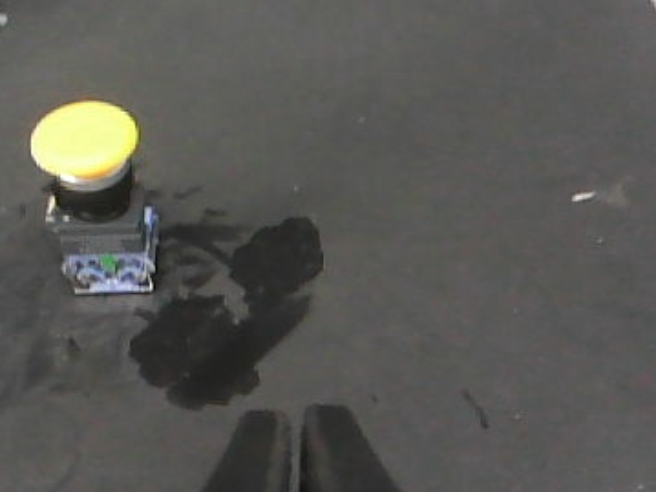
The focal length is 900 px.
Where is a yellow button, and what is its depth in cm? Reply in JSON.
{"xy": [84, 139], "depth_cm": 33.1}
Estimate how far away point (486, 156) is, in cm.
42.9
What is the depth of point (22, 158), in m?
0.44
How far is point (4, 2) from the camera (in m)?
0.53
